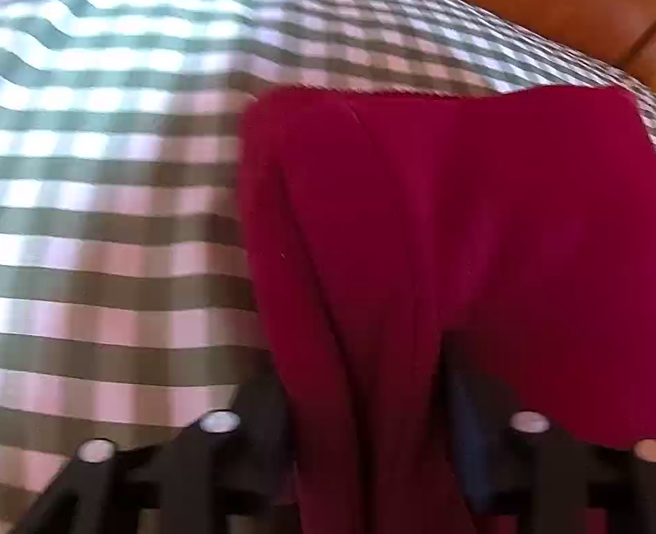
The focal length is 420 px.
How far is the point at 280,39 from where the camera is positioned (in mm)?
228

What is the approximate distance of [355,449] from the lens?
10.1 cm

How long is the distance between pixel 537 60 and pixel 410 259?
31.8cm

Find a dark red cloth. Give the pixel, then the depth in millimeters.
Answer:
(504, 227), 143 millimeters

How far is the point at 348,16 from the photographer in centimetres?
26.4

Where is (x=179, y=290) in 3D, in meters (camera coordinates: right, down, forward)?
(-0.058, 0.010, 0.158)

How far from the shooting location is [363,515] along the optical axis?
97mm

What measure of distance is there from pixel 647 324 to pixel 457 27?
0.28m

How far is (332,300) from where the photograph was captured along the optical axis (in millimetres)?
119

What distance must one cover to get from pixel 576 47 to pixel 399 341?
0.58 meters

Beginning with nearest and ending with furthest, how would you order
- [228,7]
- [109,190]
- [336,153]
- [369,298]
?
[369,298] < [336,153] < [109,190] < [228,7]

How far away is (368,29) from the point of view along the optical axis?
26.1cm

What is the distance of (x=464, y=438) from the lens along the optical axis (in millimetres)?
83

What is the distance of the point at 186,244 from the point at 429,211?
9.8 centimetres

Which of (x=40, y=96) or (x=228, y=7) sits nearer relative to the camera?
(x=40, y=96)

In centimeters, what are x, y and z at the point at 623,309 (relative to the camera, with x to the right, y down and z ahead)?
(11.2, 1.8, 13.1)

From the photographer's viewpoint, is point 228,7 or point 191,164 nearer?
point 191,164

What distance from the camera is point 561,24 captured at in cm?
42.6
